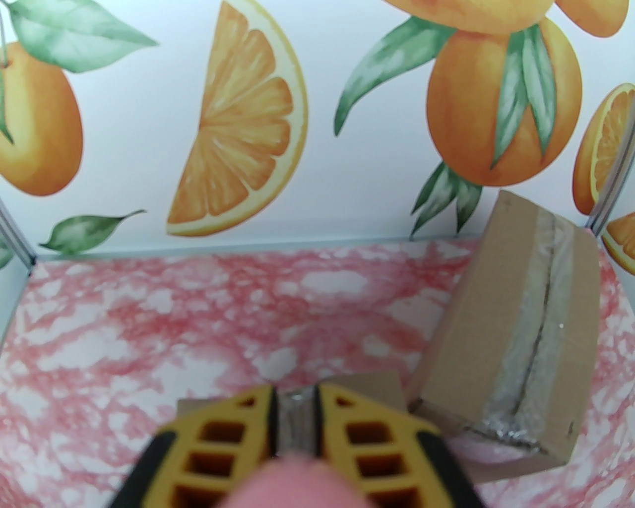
Of point <506, 158> and point <385, 32>, the camera is farther from point <506, 158>.
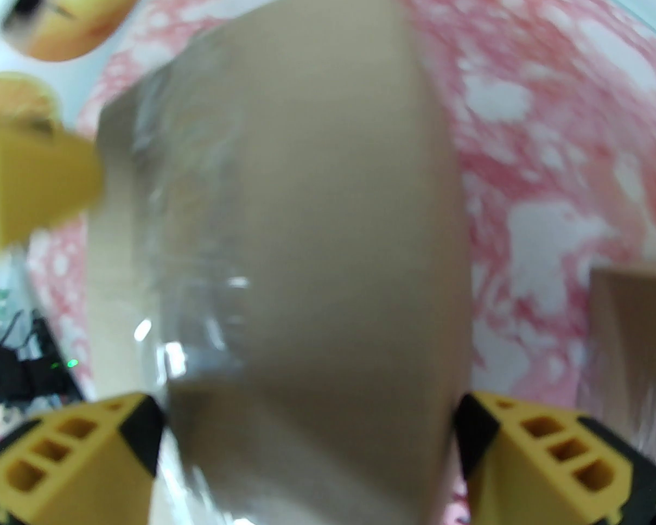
Of point <80, 33> and point <23, 268>, the camera is farther from point <23, 268>.
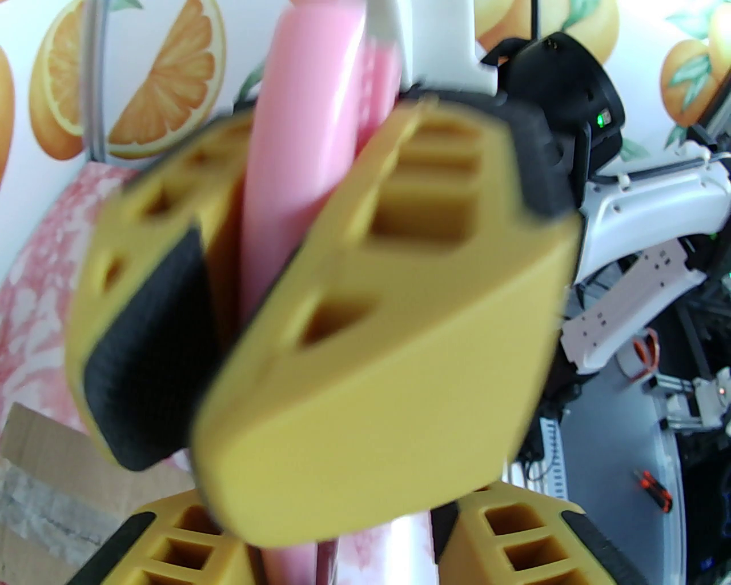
Of point <637, 340> and point <57, 408>, the camera is farther from point <637, 340>.
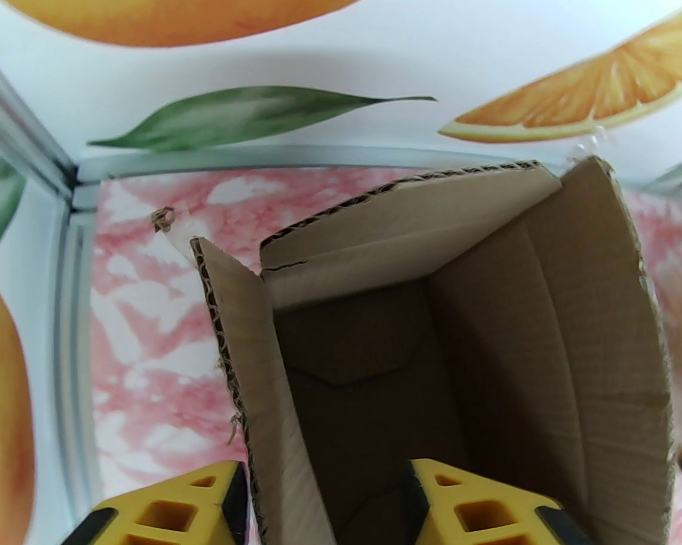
Of point <593, 42> and point <206, 174>, the camera is farther from point <206, 174>.
